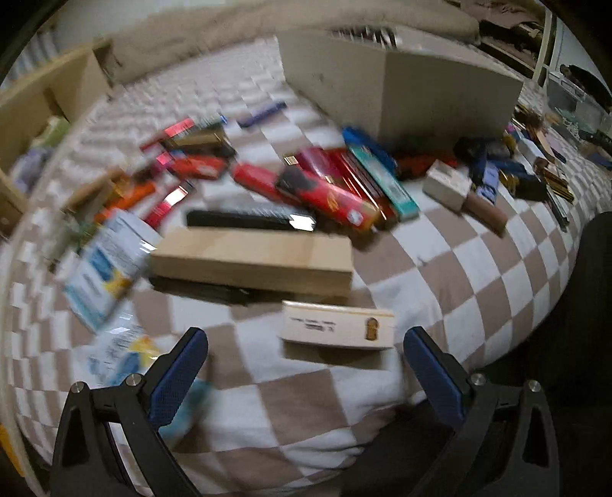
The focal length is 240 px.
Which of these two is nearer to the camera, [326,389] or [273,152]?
[326,389]

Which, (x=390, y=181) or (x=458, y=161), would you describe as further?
(x=458, y=161)

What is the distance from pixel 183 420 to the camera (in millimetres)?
93

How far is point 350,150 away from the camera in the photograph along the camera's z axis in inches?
7.38

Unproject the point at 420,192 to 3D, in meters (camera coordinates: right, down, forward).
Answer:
(0.103, -0.061, 0.182)

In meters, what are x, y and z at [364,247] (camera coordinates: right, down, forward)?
(0.040, -0.010, 0.151)

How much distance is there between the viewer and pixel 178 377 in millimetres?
76

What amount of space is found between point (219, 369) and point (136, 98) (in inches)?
27.67

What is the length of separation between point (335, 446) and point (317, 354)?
58 millimetres

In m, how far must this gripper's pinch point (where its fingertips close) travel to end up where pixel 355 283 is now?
0.038

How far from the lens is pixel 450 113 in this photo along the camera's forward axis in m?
0.171

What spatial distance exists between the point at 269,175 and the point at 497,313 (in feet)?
0.689

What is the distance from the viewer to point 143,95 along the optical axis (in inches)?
15.59

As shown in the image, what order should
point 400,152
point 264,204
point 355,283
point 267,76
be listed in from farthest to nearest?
point 267,76 > point 400,152 > point 264,204 > point 355,283

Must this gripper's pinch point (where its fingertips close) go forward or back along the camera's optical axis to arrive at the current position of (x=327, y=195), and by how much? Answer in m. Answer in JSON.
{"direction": "forward", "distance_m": 0.020}

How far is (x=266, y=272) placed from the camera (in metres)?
0.120

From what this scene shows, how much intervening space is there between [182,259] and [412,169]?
0.649 ft

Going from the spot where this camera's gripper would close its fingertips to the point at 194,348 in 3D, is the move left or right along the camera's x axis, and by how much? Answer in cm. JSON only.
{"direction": "left", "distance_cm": 5.0}

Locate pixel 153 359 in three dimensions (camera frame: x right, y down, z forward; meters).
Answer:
(-0.085, 0.055, 0.105)

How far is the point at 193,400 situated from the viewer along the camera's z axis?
0.337 feet

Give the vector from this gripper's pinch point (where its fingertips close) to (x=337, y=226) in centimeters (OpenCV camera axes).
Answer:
(2.3, -5.9, 3.0)

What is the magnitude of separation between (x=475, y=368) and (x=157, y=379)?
185mm

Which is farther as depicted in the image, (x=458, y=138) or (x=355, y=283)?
(x=458, y=138)

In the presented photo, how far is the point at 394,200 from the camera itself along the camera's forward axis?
0.164 meters

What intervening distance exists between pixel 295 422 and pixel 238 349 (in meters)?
0.051

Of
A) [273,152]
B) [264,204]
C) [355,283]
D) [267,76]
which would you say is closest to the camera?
[355,283]

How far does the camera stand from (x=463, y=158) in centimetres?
20.0
